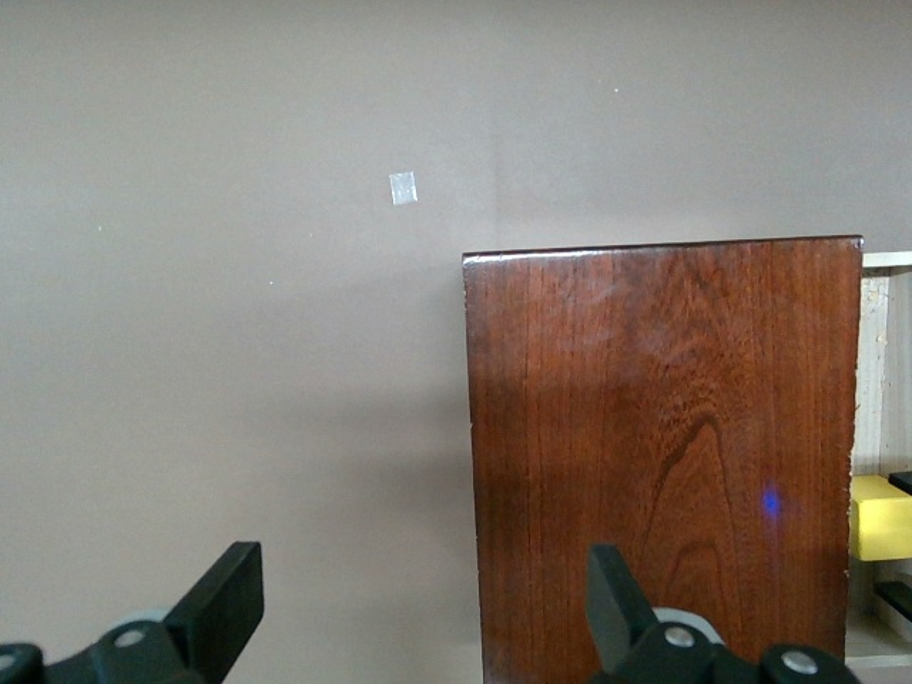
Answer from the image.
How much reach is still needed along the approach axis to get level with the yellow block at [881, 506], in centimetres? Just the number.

24.5

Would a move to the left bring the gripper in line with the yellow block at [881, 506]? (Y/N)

N.

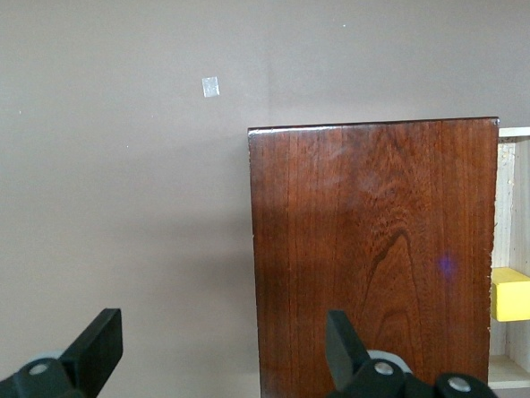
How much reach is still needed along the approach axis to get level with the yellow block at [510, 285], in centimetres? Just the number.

24.5

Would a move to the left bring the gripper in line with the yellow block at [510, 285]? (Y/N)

N.

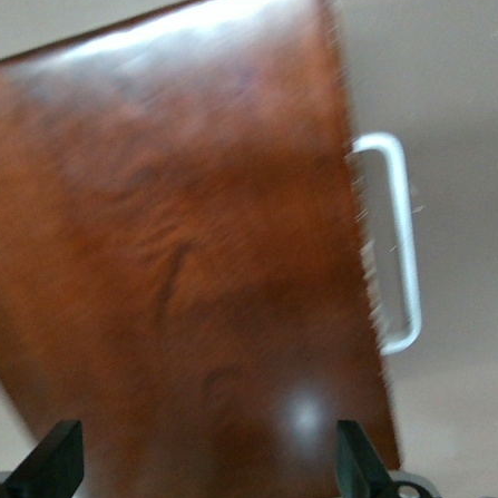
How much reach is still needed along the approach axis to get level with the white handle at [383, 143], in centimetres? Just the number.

27.2

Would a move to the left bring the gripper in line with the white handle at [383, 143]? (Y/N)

N.

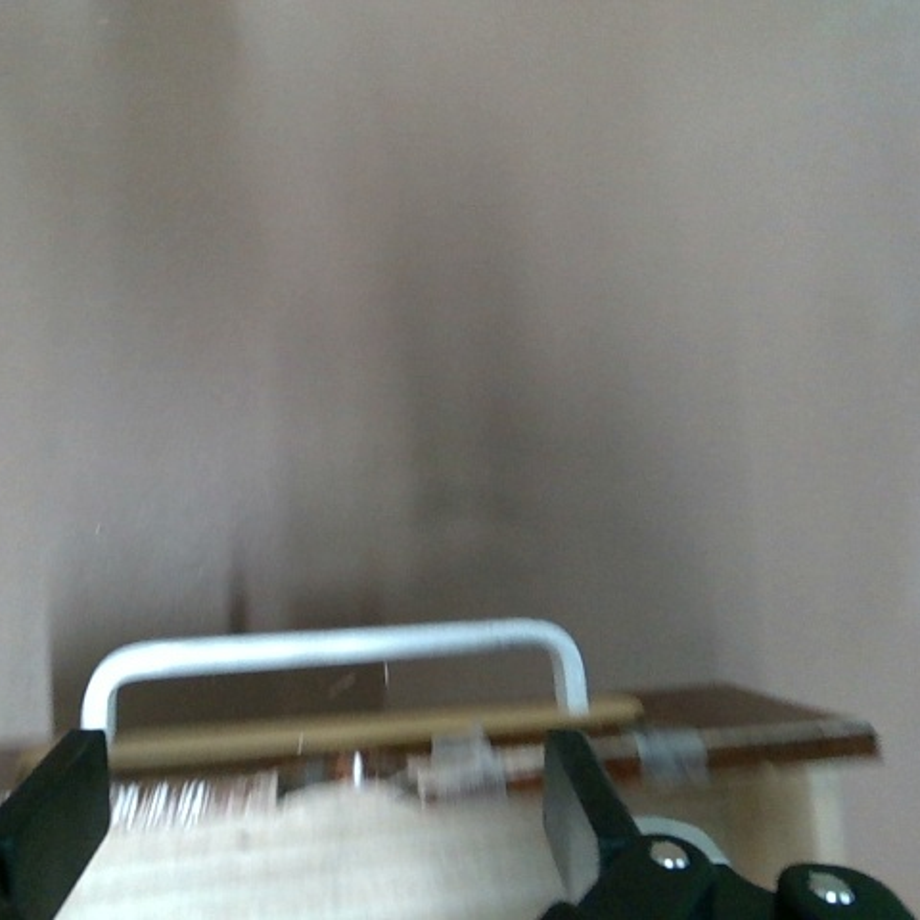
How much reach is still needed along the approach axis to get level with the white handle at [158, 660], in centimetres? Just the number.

16.1

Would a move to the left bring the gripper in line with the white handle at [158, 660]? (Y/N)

Y.

